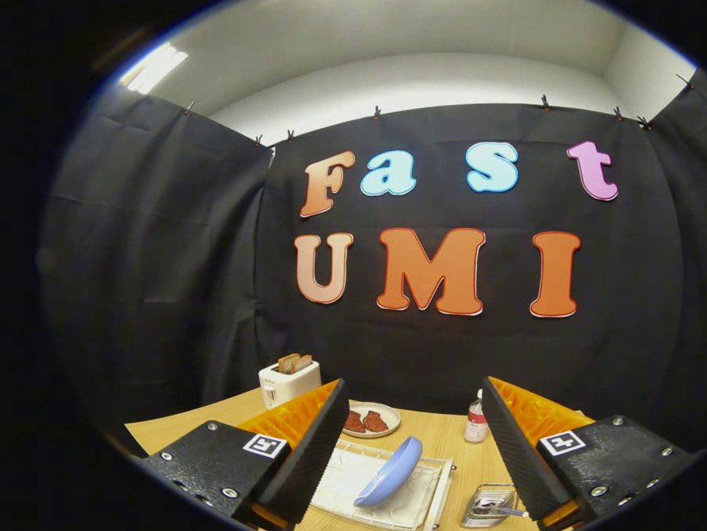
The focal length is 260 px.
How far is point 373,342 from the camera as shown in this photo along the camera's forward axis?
842 mm

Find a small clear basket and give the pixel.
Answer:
(487, 506)

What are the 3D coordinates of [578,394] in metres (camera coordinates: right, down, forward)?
(0.652, 0.460, 0.467)

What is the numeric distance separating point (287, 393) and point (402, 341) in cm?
40.5

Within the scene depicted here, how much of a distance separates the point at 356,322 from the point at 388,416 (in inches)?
14.99

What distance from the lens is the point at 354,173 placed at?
992 mm

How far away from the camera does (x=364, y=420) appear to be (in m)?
0.60

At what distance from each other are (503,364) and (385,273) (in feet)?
1.65

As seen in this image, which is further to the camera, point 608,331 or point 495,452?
point 608,331

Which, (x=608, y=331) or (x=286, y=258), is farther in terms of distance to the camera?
(x=286, y=258)

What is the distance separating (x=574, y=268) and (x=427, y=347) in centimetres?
53.7

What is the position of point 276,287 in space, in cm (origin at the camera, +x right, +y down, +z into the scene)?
(-34.2, 10.6, 110.5)

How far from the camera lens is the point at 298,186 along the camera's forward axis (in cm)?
113.6

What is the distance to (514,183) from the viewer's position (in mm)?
680

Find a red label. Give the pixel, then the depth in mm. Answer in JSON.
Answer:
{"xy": [476, 419], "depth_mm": 441}

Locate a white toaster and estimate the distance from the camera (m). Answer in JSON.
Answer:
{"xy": [288, 382], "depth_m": 0.613}

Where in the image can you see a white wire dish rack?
[432, 504]

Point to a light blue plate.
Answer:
[390, 473]

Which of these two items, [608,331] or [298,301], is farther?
[298,301]

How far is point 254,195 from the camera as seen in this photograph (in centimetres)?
120.6

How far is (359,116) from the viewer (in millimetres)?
1166

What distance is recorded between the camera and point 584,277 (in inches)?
20.95
